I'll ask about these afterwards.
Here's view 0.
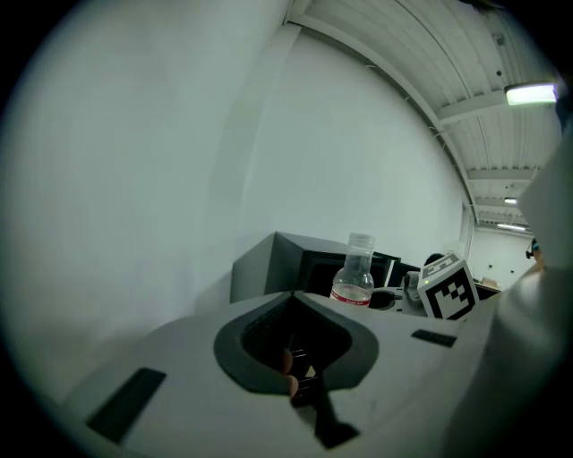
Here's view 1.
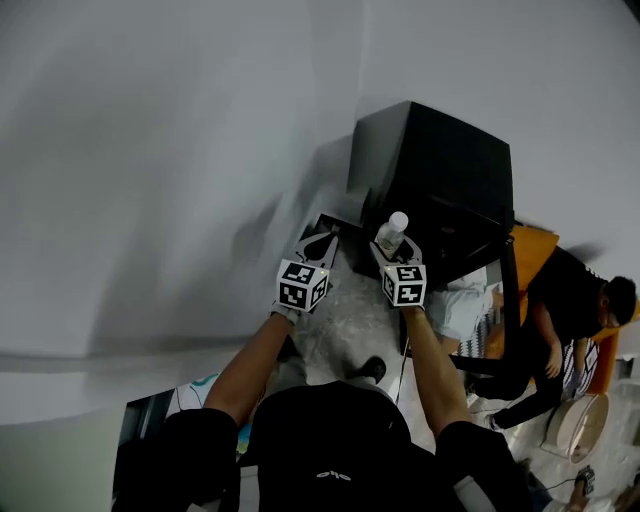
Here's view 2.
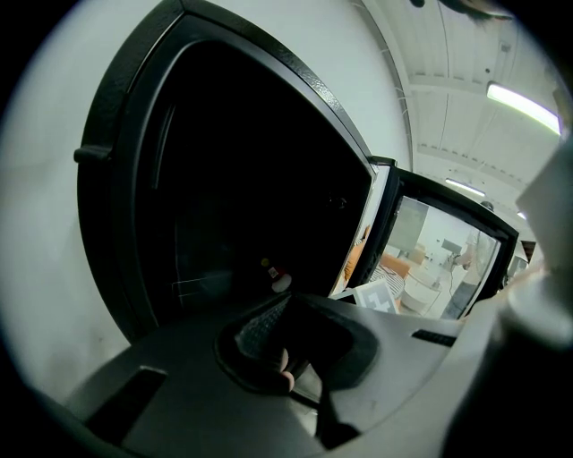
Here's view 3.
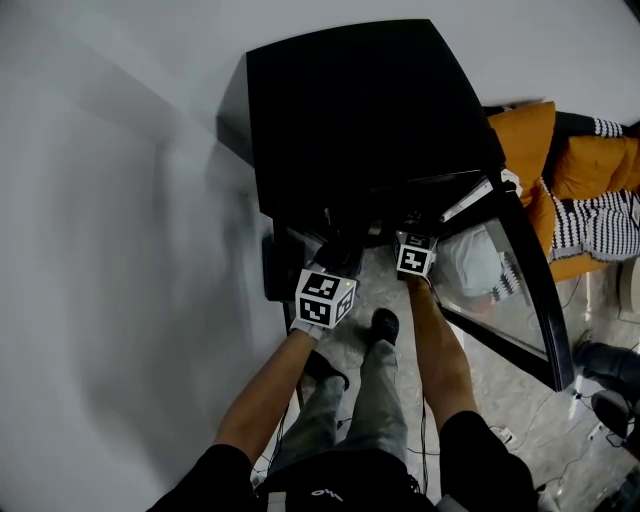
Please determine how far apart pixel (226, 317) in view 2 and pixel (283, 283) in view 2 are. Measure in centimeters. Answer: Looks like 32.4 centimeters.
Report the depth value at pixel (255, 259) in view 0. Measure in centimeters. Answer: Estimated at 63.3 centimeters.
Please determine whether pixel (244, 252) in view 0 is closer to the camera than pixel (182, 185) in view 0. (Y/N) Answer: N.
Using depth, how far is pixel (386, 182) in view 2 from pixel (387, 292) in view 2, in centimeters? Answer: It comes to 20.0 centimeters.
